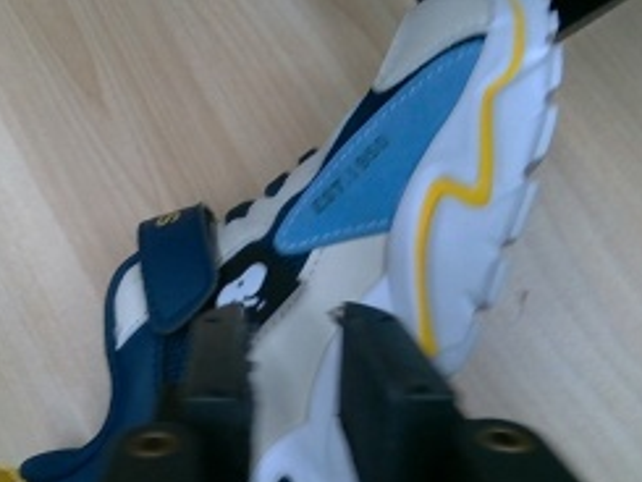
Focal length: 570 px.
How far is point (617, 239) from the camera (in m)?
0.212
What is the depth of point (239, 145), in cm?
22.7
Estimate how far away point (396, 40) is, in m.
0.158
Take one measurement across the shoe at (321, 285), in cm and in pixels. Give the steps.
Actual size ~ 9.1 cm
Opposite edges: (159, 218), (471, 347)
Size in pixels = sqrt((471 - 159)**2 + (347 - 218)**2) = 338 px
